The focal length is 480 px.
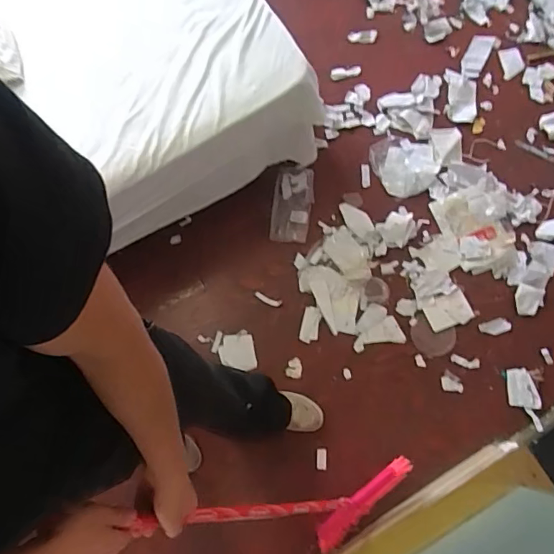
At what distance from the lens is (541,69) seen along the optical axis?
1817mm

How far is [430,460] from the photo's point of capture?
1.432 m

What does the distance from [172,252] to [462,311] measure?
0.989 m

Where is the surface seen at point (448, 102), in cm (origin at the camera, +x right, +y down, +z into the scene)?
(62.8, -63.9, 177.5)

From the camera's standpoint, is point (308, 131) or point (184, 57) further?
point (308, 131)

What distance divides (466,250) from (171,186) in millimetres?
974

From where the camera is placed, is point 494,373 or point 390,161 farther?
point 390,161

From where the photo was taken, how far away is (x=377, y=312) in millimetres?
1556

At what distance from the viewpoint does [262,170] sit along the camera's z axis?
5.463 feet

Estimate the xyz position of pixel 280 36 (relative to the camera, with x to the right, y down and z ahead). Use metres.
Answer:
(0.011, -0.672, 1.350)

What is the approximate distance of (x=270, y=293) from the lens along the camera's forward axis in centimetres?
160.8

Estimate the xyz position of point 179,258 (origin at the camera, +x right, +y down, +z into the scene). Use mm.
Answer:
(-335, -63, 1665)

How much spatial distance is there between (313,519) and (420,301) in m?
0.741

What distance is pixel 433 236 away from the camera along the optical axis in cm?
163.4

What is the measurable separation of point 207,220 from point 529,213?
3.623 ft

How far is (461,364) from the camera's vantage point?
59.63 inches

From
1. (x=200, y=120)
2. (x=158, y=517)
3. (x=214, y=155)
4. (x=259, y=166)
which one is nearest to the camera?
(x=158, y=517)

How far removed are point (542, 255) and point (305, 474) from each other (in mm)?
1047

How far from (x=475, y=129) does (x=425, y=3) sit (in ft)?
1.937

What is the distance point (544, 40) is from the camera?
6.043 feet

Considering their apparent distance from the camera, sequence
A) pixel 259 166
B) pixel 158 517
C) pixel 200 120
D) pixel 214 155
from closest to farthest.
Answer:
pixel 158 517
pixel 200 120
pixel 214 155
pixel 259 166

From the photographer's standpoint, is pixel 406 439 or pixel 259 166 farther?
pixel 259 166

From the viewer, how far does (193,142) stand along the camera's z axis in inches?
50.88
